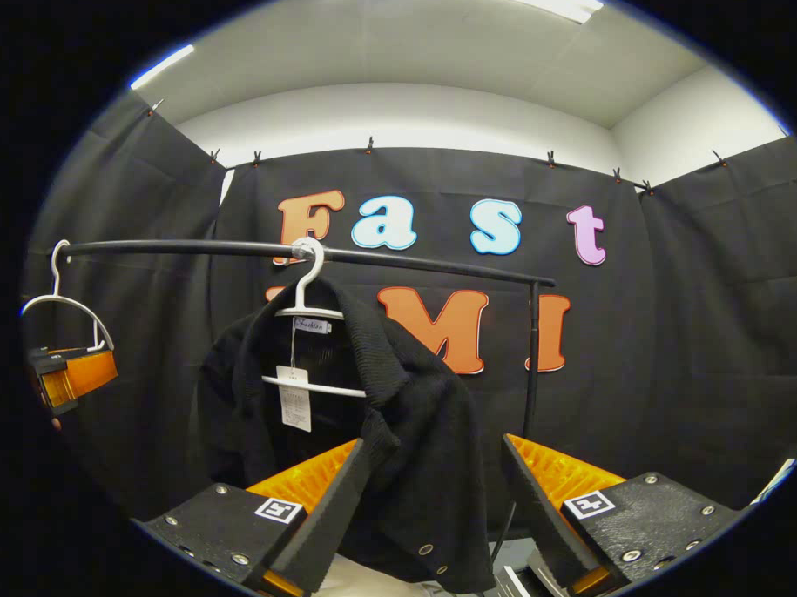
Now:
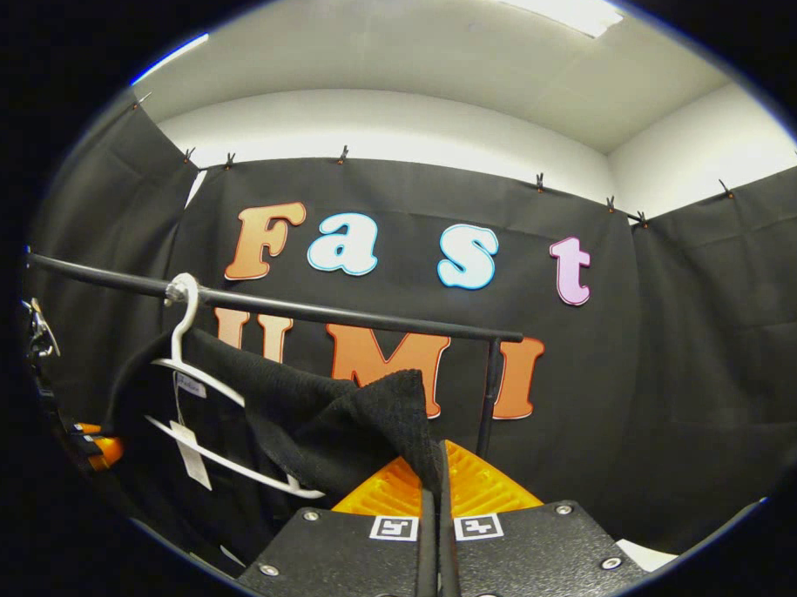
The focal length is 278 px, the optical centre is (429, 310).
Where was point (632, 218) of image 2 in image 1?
[639, 187]
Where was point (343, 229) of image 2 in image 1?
[382, 210]
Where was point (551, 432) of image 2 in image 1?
[584, 384]
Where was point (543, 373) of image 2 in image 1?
[571, 328]
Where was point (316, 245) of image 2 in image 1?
[359, 226]
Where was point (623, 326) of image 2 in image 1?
[639, 285]
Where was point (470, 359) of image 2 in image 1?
[506, 318]
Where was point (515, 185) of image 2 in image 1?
[529, 163]
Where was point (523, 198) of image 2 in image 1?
[539, 174]
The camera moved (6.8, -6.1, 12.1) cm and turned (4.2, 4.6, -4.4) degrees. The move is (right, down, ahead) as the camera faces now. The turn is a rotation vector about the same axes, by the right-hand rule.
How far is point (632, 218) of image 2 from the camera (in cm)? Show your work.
In image 1: (639, 187)
Lens distortion: too large to triangulate
Depth ≈ 111.6 cm
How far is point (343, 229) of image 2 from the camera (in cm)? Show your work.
In image 1: (382, 210)
Lens distortion: too large to triangulate
Depth ≈ 92.4 cm
